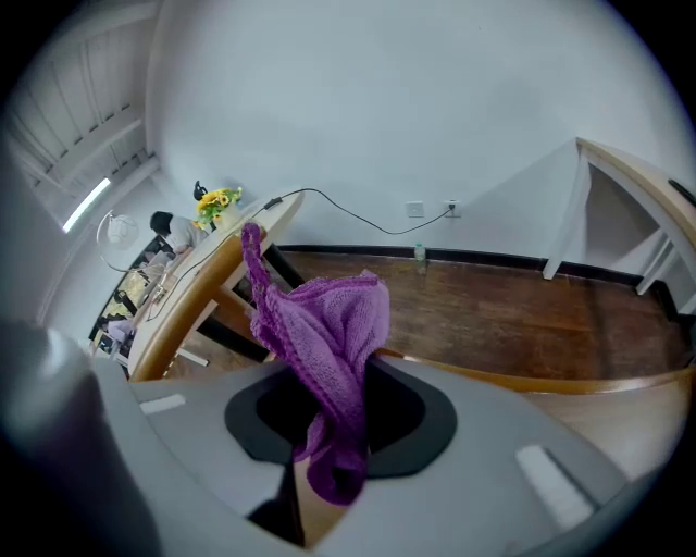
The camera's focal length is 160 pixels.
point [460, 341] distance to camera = 62 centimeters
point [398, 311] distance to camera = 85 centimeters
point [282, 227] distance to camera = 34 centimeters
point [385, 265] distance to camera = 109 centimeters
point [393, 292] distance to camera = 94 centimeters
